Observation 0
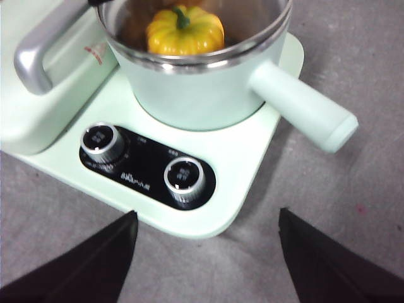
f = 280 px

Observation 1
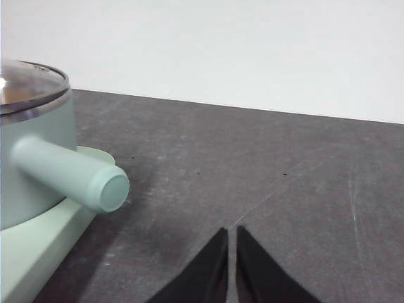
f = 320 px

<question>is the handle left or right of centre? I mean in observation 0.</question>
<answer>right</answer>
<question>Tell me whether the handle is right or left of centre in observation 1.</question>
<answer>left</answer>
